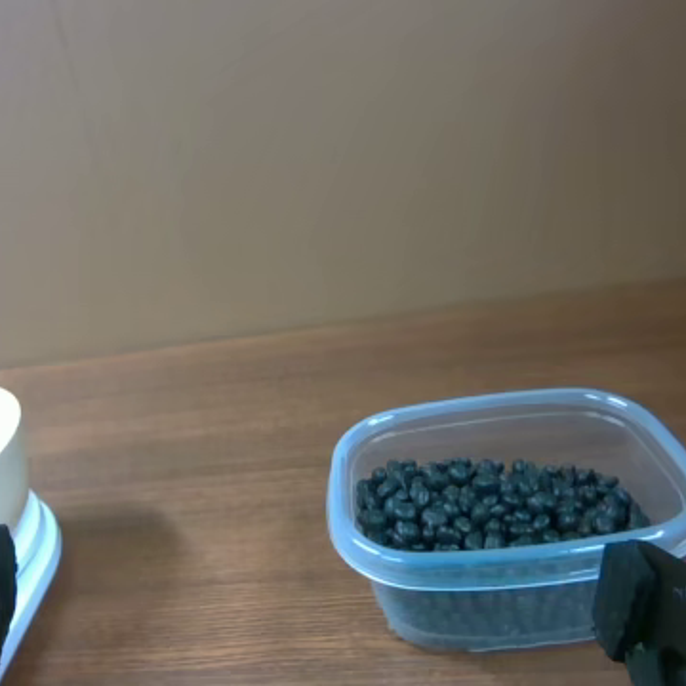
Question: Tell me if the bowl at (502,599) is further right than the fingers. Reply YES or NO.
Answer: YES

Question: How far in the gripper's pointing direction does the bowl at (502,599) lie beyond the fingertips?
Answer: 11.5 cm

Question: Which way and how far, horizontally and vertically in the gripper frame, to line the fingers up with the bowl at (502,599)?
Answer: right by 7.6 cm; down by 13.0 cm

